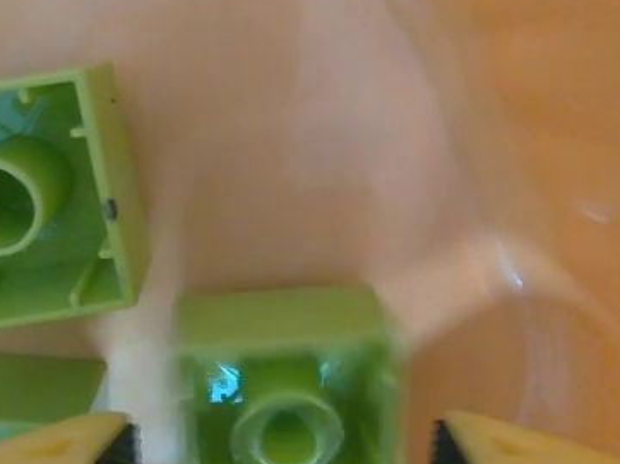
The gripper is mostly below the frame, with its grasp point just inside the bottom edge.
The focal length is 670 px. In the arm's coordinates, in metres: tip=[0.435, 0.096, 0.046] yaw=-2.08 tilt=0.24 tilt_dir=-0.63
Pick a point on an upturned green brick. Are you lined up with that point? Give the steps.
Upturned green brick: at (285, 437)
Going straight down, the gripper lands at: (284, 421)
Error right in the image ≈ 0.000 m
Error up in the image ≈ -0.004 m
Image right, in the arm's axes = (cos(yaw), sin(yaw)) = (cos(-2.08), sin(-2.08)) = (-0.487, -0.873)
Image up, in the arm's axes = (-sin(yaw), cos(yaw)) = (0.873, -0.487)
Move = error right × image right + error up × image up = 0.000 × (-0.487, -0.873) + (-0.004) × (0.873, -0.487) = (-0.003, 0.002) m
New position = tip + move = (0.435, 0.096) + (-0.003, 0.002) = (0.432, 0.098) m
Length of the move = √((-0.003)² + 0.002²) = 0.004 m
Lined up (within 0.02 m)? 0.004 < 0.02, so yes
